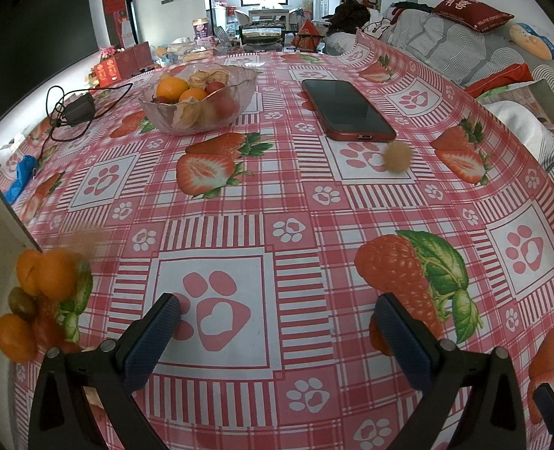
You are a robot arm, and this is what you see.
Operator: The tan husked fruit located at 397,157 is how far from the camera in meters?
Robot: From where the picture was taken, the tan husked fruit located at 397,157 is about 0.173 m away.
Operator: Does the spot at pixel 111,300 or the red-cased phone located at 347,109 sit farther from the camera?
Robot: Given the spot at pixel 111,300 and the red-cased phone located at 347,109, the farther one from the lens is the red-cased phone located at 347,109.
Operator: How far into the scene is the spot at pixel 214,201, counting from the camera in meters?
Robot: The distance between the camera and the spot at pixel 214,201 comes out to 0.154 m.
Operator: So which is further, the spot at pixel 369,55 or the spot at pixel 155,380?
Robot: Comparing how far the spot at pixel 369,55 and the spot at pixel 155,380 are from the camera, the farther is the spot at pixel 369,55.
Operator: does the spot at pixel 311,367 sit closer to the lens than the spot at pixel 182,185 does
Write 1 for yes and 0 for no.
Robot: 1
